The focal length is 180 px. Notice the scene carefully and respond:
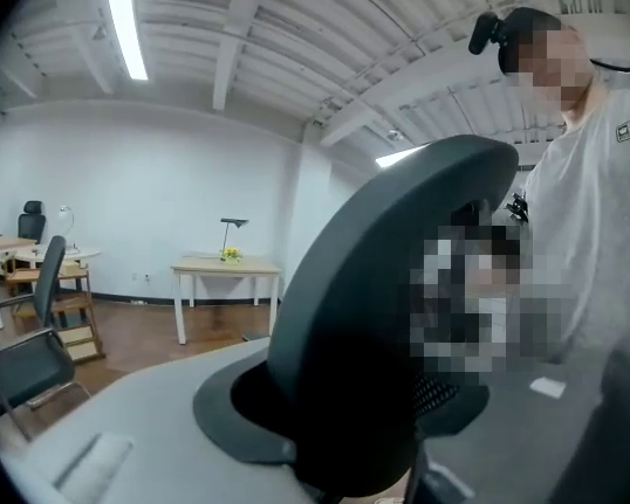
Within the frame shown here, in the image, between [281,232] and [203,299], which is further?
[281,232]

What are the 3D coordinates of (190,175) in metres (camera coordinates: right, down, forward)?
(-1.625, -0.961, 1.976)

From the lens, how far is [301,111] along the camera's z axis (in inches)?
86.70

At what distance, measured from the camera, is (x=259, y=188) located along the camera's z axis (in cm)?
244.7

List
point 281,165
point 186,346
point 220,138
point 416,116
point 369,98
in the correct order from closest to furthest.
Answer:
point 186,346 → point 369,98 → point 416,116 → point 220,138 → point 281,165

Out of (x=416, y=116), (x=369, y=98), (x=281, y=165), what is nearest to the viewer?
(x=369, y=98)

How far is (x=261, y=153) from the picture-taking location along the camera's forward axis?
2.369 meters

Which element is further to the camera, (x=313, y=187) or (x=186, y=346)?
(x=313, y=187)

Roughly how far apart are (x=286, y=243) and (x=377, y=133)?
7.481ft

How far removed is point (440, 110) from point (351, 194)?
6.745ft

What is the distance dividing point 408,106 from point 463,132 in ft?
3.093

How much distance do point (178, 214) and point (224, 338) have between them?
1.600 metres

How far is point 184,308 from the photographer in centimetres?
204.3

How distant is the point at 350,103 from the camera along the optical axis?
1831 mm

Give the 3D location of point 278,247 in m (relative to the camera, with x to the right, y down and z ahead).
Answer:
(-0.568, -0.072, 2.712)

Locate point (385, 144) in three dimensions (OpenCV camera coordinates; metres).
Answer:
(1.189, -1.905, 2.636)

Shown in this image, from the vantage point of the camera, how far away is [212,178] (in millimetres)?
2120

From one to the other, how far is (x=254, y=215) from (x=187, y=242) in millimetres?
960

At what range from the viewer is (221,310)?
2.208 m

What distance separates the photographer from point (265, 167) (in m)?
2.430

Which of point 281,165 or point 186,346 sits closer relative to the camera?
point 186,346

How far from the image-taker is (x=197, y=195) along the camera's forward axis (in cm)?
206.4

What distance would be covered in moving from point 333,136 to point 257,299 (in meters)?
2.616
